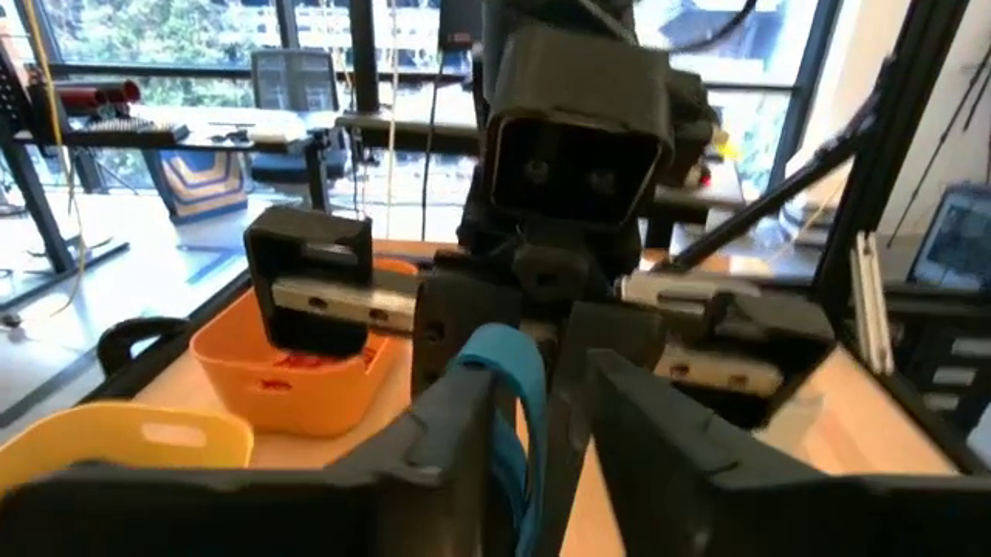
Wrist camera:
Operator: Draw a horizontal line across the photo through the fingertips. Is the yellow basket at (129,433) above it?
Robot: no
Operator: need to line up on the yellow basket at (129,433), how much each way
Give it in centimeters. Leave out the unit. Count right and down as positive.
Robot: [-26.2, +15.6]
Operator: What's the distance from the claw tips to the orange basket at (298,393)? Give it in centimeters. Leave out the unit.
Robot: 33.1
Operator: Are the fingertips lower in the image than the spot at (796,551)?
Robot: no
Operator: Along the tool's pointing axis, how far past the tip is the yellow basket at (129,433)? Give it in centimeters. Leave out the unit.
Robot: 18.4
